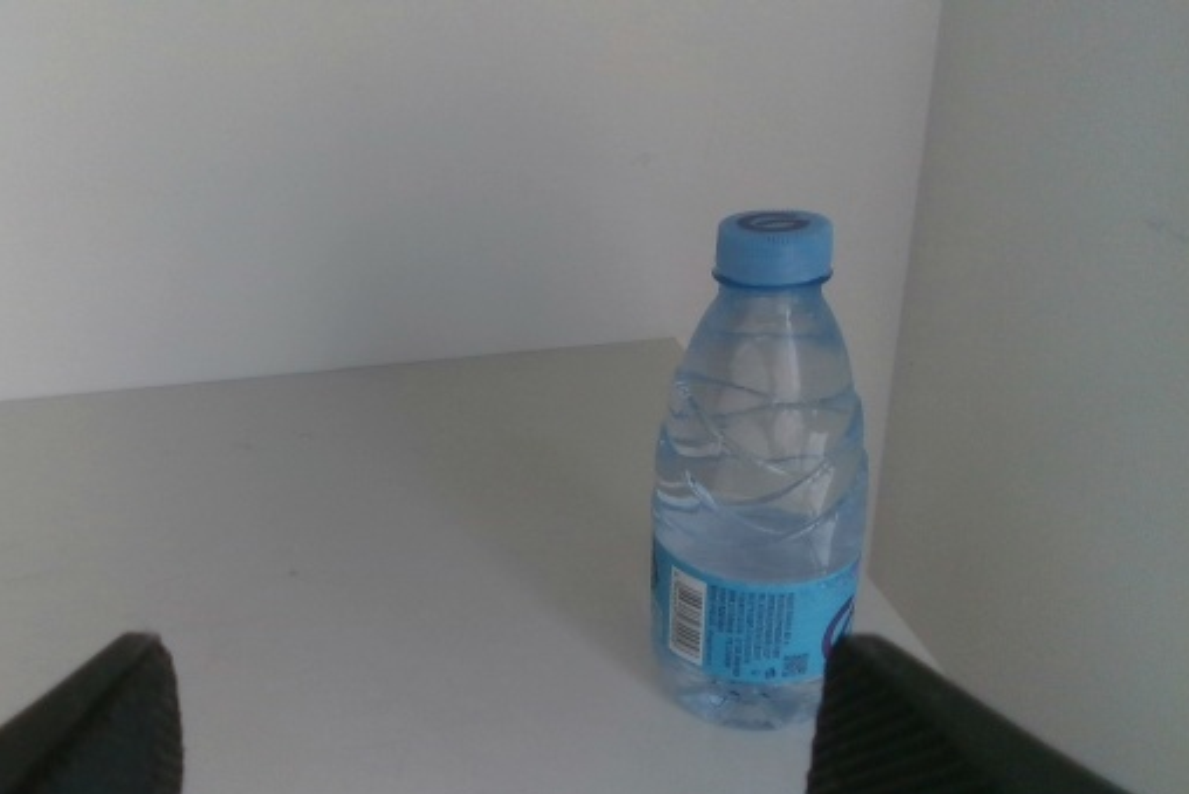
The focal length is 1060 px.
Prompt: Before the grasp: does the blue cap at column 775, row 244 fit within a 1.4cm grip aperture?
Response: No.

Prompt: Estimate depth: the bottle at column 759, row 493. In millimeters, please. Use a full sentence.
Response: Along the camera's viewing axis, the bottle at column 759, row 493 is 316mm out.

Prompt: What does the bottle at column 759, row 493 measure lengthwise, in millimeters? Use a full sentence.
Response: Taking its longest dimension, the bottle at column 759, row 493 measures about 164mm.

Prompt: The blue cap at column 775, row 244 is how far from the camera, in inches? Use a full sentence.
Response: From the lens, the blue cap at column 775, row 244 is about 11.7in away.

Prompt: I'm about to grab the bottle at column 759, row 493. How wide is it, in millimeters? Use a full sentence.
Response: Edge to edge, the bottle at column 759, row 493 spans 62mm.

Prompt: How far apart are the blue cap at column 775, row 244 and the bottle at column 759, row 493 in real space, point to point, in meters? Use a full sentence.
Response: A string stretched from the blue cap at column 775, row 244 to the bottle at column 759, row 493 would measure 0.073m.

